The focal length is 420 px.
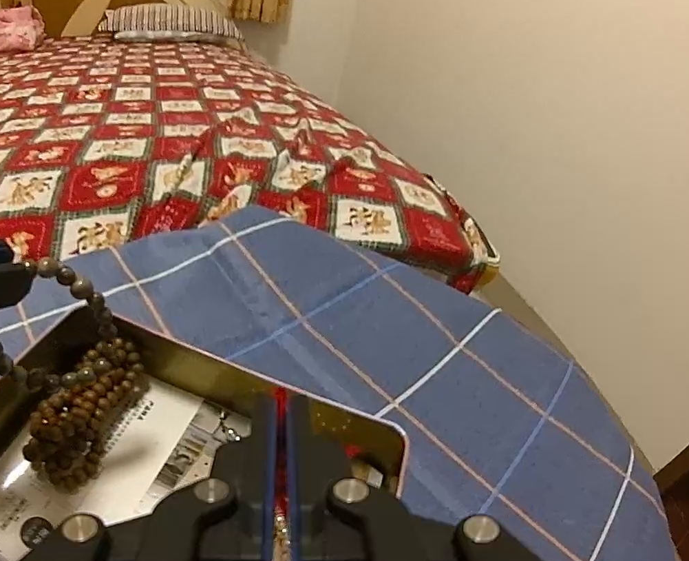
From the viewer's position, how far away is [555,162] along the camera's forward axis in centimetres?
124.7

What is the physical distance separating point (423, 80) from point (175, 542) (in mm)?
1976

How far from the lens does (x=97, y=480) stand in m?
0.173

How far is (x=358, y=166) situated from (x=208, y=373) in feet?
1.438

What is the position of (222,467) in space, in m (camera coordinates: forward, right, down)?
(0.084, -0.026, 0.042)

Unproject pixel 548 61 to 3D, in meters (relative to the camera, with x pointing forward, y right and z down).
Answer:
(1.181, 0.723, -0.738)

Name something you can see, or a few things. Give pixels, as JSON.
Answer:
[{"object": "red cord", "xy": [282, 403]}]

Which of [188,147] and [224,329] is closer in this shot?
[224,329]

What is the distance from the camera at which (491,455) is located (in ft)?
0.844

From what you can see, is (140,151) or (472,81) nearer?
(140,151)

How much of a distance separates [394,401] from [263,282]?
13.3 centimetres

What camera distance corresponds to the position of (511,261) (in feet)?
4.841

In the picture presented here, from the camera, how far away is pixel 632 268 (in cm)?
104.3

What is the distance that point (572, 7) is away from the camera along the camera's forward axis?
3.382 feet

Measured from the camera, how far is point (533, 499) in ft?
0.767

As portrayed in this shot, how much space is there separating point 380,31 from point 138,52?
1.268 metres

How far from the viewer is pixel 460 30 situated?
4.873 ft

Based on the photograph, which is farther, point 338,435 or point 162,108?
point 162,108
